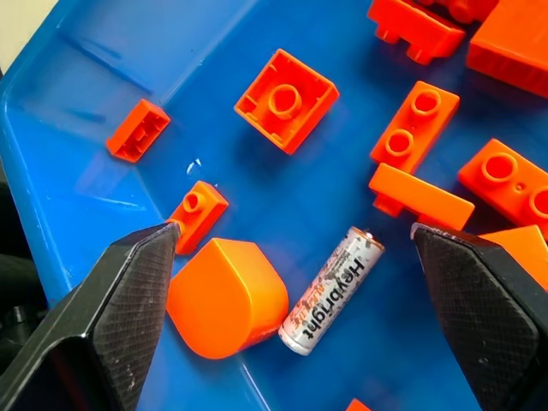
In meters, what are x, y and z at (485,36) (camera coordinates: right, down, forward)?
(0.070, -0.055, 0.109)

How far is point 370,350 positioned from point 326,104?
9.8 cm

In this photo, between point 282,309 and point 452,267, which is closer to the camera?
point 452,267

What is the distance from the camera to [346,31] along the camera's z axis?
151 mm

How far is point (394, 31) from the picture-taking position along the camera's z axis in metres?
0.133

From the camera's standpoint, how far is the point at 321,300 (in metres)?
0.124

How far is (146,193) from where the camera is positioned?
0.613ft

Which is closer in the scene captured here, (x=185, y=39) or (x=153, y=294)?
(x=153, y=294)

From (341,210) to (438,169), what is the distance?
0.130ft

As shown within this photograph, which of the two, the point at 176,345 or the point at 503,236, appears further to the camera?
the point at 176,345

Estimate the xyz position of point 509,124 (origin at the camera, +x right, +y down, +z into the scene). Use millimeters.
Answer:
(83, -28, 116)

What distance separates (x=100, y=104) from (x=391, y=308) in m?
0.171

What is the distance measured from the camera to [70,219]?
0.435 ft

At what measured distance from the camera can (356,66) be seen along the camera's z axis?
5.77 inches

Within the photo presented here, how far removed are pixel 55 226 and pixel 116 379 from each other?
8.4 cm

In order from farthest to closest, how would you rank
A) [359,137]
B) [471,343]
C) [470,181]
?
1. [359,137]
2. [470,181]
3. [471,343]

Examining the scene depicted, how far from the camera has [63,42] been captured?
14.8 cm

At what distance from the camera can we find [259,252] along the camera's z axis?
150 mm

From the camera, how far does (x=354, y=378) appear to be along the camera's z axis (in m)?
0.125

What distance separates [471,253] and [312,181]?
81 millimetres

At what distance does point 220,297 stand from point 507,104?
121 mm

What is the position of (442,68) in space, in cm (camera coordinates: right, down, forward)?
(6.7, -5.3, 13.0)

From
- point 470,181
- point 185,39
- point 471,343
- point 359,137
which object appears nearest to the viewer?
point 471,343
